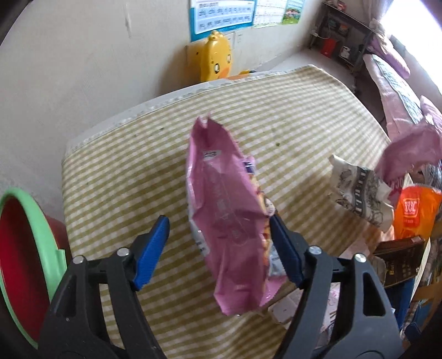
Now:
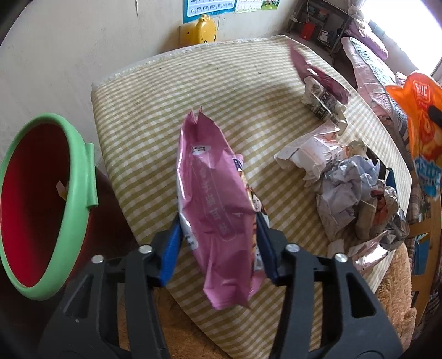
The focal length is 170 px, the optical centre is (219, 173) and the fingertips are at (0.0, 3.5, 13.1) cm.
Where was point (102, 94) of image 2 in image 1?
[72, 159]
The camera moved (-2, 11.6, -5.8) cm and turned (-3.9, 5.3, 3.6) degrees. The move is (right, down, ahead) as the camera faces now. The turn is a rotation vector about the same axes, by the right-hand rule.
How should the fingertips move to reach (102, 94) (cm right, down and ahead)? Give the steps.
Same point in image 1: (72, 159)
Lens distortion: too large to triangulate
Depth ≈ 18.6 cm
Right of the camera ≈ -17.3 cm
Down from the camera ≈ -11.7 cm
From the fingertips = (right, down, depth) − fingertips = (-17.3, -11.7, 18.6) − (0.0, 3.5, 13.1) = (-17.3, -15.2, 5.5) cm
If I closed now, would that point be between the fingertips? no
